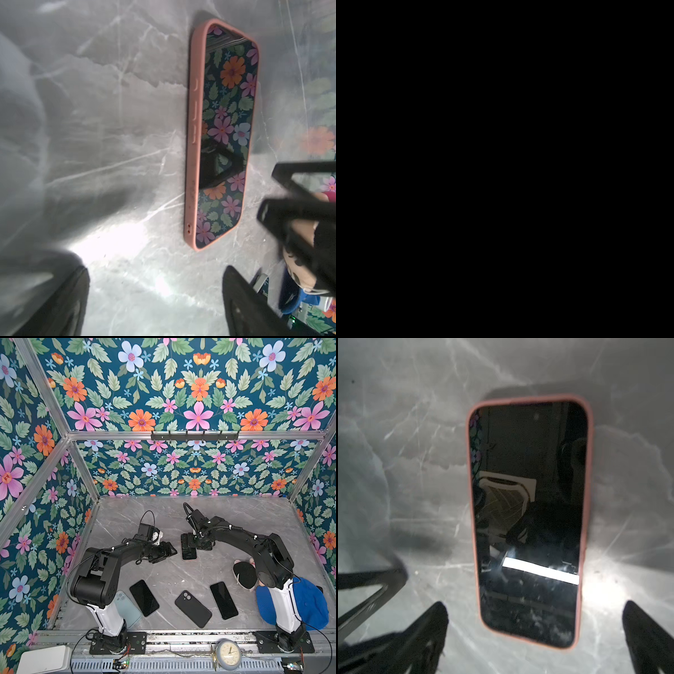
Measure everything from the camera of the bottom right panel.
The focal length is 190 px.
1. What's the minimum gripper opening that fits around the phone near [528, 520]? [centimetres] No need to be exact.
I'd put it at 8 cm.
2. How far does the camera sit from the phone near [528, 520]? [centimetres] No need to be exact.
The phone near [528, 520] sits about 12 cm away.
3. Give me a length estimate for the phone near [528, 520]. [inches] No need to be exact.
Approximately 6 in.
